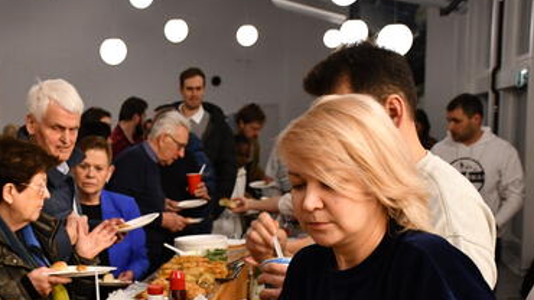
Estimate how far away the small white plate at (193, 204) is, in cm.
615.6
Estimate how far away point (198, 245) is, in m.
5.359
